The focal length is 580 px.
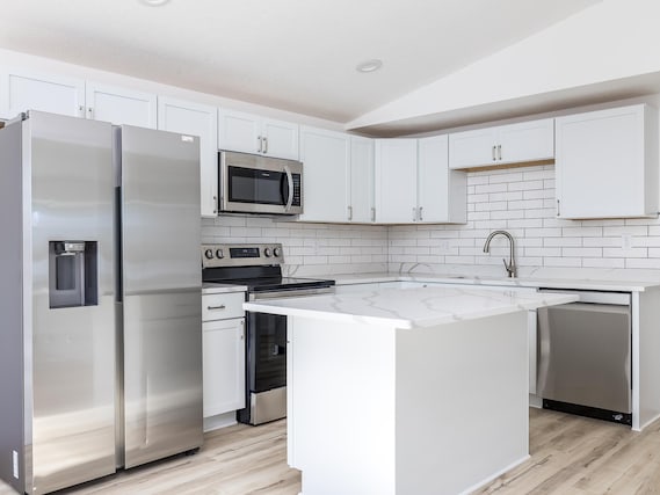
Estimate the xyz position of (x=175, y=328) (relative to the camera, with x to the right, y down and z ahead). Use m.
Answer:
(-0.81, 0.42, 3.04)

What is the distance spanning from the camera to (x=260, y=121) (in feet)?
13.5

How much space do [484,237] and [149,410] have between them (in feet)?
10.2

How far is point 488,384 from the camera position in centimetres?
276

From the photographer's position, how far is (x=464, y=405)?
2.60m

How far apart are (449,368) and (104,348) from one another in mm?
1608

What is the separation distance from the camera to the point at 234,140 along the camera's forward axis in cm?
394

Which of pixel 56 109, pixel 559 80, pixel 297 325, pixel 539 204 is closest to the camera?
pixel 297 325

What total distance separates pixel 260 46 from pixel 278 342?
1.87 m

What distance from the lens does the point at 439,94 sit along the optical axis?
4414mm

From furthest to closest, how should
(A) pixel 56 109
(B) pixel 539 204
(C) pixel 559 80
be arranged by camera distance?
(B) pixel 539 204 → (C) pixel 559 80 → (A) pixel 56 109

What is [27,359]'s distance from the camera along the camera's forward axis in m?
2.55

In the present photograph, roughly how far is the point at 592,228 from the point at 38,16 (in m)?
3.82

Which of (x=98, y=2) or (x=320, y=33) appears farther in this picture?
(x=320, y=33)

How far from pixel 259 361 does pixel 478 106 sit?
2.38 metres

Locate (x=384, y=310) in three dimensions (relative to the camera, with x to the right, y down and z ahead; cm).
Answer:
(20, 23, 217)

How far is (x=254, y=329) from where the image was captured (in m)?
3.68

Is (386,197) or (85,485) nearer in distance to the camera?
(85,485)

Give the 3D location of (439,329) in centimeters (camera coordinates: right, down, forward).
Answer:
(46, 35, 246)

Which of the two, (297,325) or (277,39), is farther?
(277,39)

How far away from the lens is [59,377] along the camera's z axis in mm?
2614

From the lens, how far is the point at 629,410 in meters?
3.58

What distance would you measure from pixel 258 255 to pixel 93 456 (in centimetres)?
199
